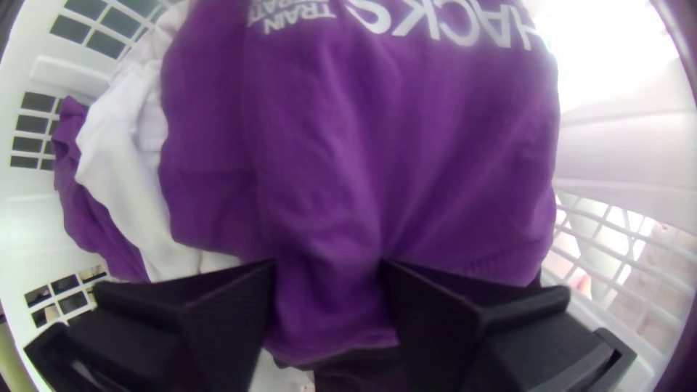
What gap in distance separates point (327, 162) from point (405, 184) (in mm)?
29

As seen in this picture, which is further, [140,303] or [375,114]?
[375,114]

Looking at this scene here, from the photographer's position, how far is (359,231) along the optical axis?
79mm

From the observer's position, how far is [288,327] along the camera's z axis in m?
0.081

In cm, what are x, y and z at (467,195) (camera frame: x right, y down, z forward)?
(5.2, -0.2, 8.4)

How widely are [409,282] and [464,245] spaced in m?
0.037

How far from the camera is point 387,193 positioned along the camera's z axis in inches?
3.27

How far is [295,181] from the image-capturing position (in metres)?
0.075

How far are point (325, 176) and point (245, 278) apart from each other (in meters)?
0.037

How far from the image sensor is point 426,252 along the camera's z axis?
8.9cm

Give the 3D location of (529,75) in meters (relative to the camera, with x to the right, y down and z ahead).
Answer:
(0.084, -0.053, 0.071)

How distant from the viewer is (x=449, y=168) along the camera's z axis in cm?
8.4

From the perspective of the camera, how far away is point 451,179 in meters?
0.084

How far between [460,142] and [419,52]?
37mm

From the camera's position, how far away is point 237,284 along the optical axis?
0.061 metres

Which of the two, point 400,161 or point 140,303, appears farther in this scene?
point 400,161

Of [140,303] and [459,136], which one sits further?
[459,136]

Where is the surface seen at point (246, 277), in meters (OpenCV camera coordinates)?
(-0.024, 0.022, 0.065)

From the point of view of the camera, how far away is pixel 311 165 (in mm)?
73

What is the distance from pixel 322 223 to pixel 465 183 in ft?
0.181

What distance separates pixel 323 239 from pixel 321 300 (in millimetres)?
24
